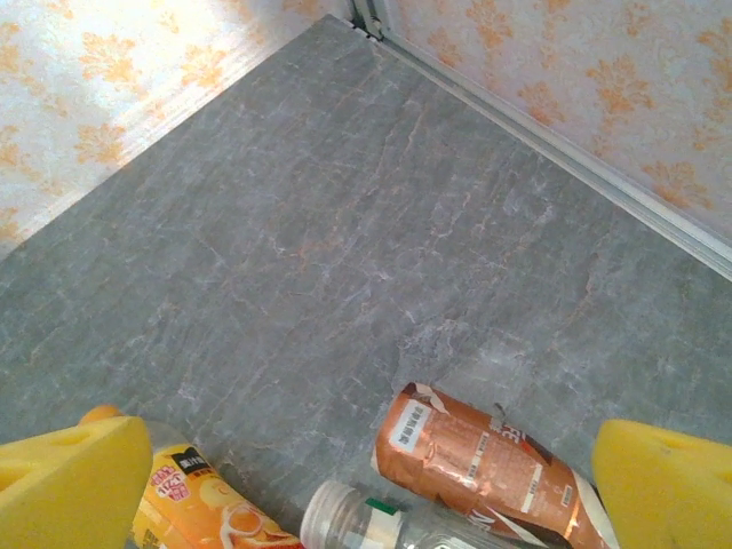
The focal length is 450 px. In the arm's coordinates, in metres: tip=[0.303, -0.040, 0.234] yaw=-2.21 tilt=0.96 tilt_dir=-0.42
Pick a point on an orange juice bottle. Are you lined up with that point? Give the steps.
Orange juice bottle: pixel (189, 509)
Going straight down, the gripper lands at: (465, 475)
Offset right in the picture ~ -0.163 m
Offset up in the picture ~ -0.017 m
Picture right, in the arm's axes = (cos(yaw), sin(yaw)) = (cos(-2.21), sin(-2.21)) = (-0.597, -0.803)
Picture up, in the arm's axes = (-sin(yaw), cos(yaw)) = (0.803, -0.597)
Move = offset right * picture right + offset up * picture up = -0.163 * (-0.597, -0.803) + (-0.017) * (0.803, -0.597) = (0.084, 0.141) m
Goal = tip + move = (0.303, -0.040) + (0.084, 0.141) = (0.387, 0.101) m
Distance to move = sqrt(0.084**2 + 0.141**2) = 0.164 m
Lined up (within 0.02 m)? 0.164 >= 0.02, so no
